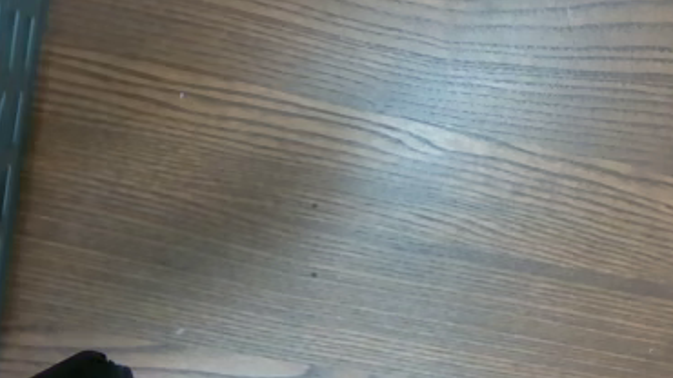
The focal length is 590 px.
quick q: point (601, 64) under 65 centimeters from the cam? Yep
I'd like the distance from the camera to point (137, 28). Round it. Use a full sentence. The estimated depth of point (137, 28) from the camera is 34 centimeters.
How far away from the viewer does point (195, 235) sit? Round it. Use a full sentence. Seen from the camera, point (195, 235) lies at a depth of 36 centimeters.
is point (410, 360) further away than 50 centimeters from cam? Nope
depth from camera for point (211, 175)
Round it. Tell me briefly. The range from the camera to point (211, 175) is 36 centimeters.
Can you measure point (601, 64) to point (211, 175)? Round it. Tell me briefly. The estimated distance from point (211, 175) to point (601, 64) is 25 centimeters.
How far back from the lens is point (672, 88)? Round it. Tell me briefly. The scene depth at point (672, 88) is 36 centimeters.
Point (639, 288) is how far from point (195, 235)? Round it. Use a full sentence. The segment joining point (195, 235) and point (639, 288) has a length of 29 centimeters.
